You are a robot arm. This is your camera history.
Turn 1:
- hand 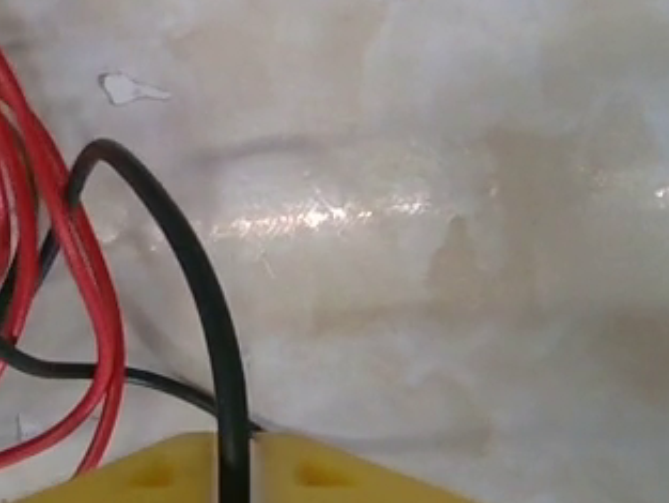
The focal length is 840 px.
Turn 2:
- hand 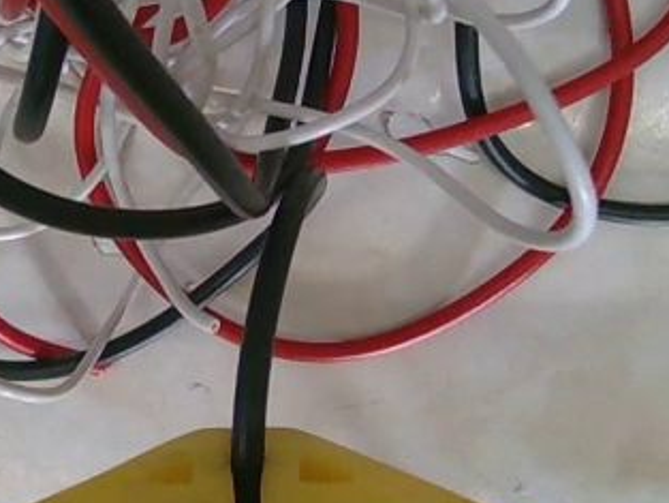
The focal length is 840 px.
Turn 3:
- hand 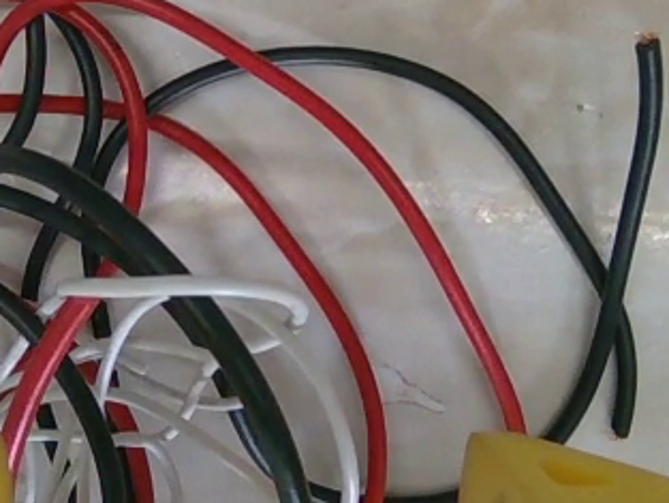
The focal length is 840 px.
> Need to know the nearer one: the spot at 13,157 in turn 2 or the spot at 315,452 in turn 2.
the spot at 315,452 in turn 2
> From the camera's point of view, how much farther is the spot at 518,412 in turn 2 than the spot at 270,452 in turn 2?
5.9 cm
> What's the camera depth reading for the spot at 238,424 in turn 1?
8.7 cm
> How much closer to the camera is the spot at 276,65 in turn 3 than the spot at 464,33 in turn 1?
2.4 cm
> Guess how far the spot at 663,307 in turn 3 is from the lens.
15.5 cm
